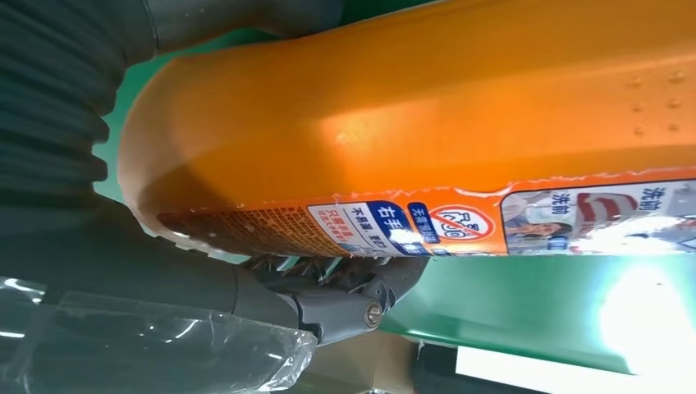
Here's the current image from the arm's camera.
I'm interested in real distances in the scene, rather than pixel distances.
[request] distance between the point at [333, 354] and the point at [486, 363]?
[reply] approx. 281 mm
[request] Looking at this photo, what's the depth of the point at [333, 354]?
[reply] approx. 687 mm
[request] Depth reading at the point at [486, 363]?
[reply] approx. 565 mm
